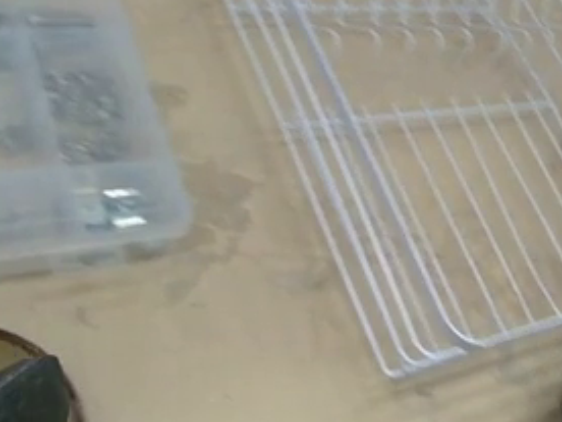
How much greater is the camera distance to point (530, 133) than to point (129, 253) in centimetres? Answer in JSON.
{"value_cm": 20.6}
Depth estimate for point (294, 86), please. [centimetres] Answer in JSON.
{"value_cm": 68.8}
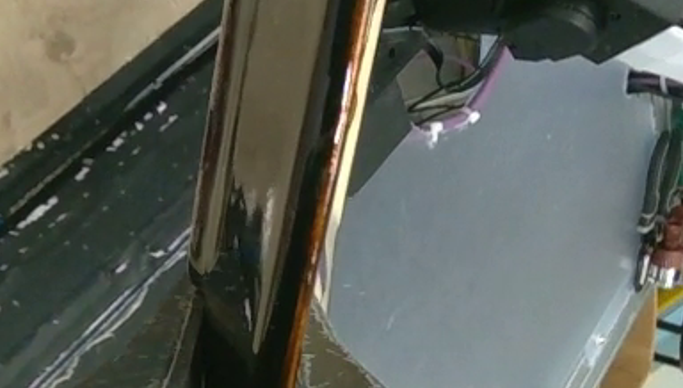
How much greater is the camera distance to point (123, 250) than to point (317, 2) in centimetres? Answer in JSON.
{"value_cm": 24.7}
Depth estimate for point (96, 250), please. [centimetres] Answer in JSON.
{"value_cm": 32.0}
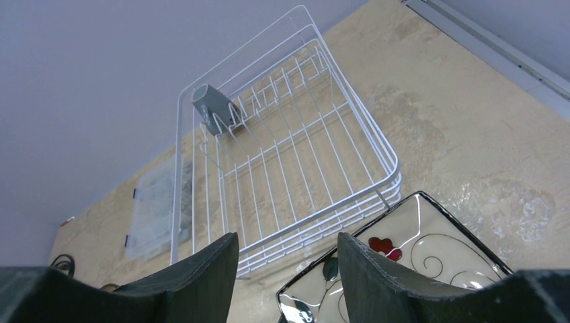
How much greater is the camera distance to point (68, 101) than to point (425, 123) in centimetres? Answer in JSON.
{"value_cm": 21.7}
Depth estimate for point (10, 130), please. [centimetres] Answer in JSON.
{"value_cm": 64.5}
